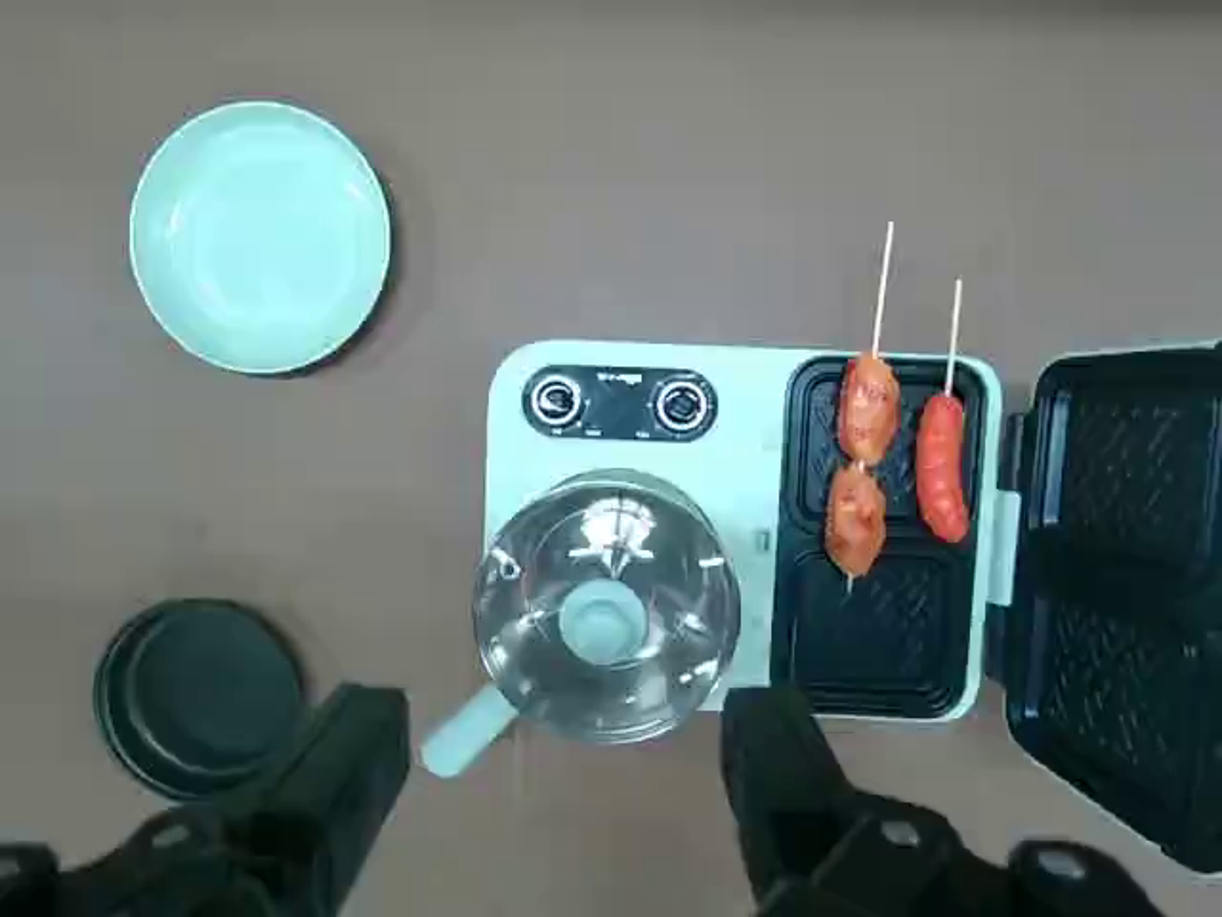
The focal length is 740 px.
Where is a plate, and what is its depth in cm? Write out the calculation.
Position in the image: (262, 234)
Endpoints: (260, 102), (260, 375)
Size in pixels = 375 − 102 = 273 px
Real size ≈ 19.9 cm
Depth = focal length × real size / size in pixels = 740 × 19.9 / 273 = 53.9 cm
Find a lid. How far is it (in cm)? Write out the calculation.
Position in the image: (1127, 574)
Endpoints: (1112, 352), (1112, 814)
Size in pixels = 814 − 352 = 462 px
Real size ≈ 25.6 cm
Depth = focal length × real size / size in pixels = 740 × 25.6 / 462 = 41.0 cm
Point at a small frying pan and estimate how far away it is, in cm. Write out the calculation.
Position in the image: (197, 694)
Endpoints: (106, 740), (292, 647)
Size in pixels = √((292 − 106)² + (740 − 647)²) = 208 px
Real size ≈ 16.2 cm
Depth = focal length × real size / size in pixels = 740 × 16.2 / 208 = 57.6 cm
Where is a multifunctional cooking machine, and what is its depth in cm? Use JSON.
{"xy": [631, 409], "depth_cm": 50.9}
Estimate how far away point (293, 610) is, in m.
0.583
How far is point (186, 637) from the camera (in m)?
0.582
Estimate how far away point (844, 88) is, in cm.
54.1
